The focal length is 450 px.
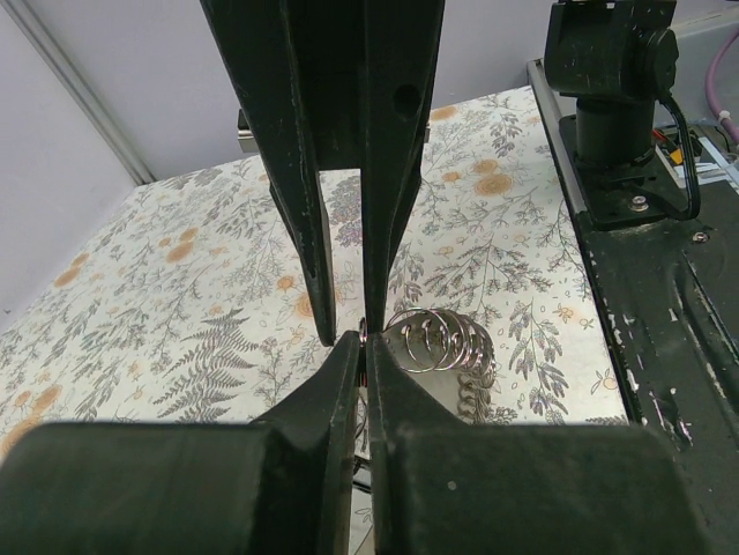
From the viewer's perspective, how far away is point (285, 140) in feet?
0.42

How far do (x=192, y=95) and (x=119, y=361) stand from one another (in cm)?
50.7

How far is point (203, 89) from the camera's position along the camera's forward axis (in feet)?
2.47

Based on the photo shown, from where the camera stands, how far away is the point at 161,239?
63.6cm

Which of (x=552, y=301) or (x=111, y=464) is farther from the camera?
(x=552, y=301)

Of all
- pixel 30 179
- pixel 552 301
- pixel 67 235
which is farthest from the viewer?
pixel 67 235

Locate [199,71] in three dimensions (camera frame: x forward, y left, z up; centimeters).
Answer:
(73.2, 28.5, 34.9)

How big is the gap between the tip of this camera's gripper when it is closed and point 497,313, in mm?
222

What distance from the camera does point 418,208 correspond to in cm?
48.6

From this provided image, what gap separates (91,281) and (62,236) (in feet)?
0.56

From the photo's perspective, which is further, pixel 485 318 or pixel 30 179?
pixel 30 179

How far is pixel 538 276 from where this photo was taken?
1.183ft

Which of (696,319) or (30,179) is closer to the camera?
(696,319)

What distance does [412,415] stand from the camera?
8.1 cm

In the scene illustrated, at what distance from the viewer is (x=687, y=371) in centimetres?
26.7

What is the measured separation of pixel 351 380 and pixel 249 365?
0.31m

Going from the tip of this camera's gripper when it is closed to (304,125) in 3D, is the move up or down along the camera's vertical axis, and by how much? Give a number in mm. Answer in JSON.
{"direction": "up", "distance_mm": 64}

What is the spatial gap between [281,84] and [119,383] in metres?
0.41

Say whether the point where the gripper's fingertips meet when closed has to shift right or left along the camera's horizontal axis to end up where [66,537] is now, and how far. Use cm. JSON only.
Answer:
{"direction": "left", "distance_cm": 1.6}

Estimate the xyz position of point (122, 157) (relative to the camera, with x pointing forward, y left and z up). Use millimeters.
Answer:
(847, 474, 239)

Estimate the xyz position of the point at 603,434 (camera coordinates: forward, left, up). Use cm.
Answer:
(3.4, -1.8, -1.1)

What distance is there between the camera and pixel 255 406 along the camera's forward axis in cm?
35.8

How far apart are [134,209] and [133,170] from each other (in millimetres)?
158

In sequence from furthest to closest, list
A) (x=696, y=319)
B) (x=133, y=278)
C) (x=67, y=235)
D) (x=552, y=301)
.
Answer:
1. (x=67, y=235)
2. (x=133, y=278)
3. (x=552, y=301)
4. (x=696, y=319)

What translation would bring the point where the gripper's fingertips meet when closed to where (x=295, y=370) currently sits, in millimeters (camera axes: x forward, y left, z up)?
(223, 60, -54)

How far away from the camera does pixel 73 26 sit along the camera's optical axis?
70.7 cm

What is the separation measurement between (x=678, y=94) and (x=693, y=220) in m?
0.22
